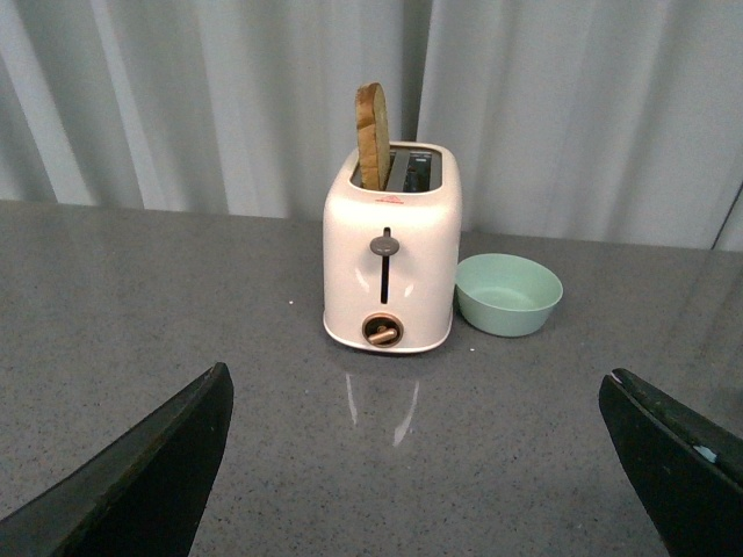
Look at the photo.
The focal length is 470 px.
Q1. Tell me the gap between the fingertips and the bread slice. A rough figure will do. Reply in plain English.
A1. The separation between the fingertips and the bread slice measures 0.35 m.

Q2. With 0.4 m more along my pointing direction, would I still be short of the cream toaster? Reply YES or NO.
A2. NO

